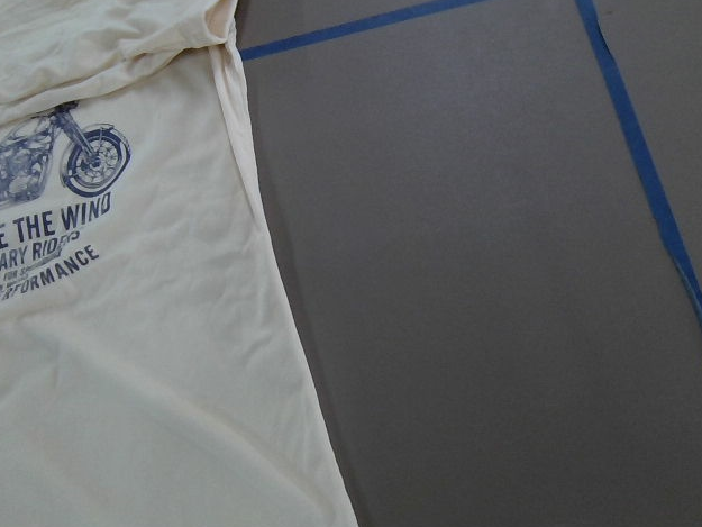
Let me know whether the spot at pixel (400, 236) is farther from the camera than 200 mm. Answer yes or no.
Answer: yes
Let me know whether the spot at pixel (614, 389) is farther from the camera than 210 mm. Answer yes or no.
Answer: yes
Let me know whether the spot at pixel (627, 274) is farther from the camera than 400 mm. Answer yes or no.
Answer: no
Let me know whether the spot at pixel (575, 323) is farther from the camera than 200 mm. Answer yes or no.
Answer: yes
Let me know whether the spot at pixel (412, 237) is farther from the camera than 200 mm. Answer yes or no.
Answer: yes
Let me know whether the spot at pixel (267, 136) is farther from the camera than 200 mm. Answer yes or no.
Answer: yes
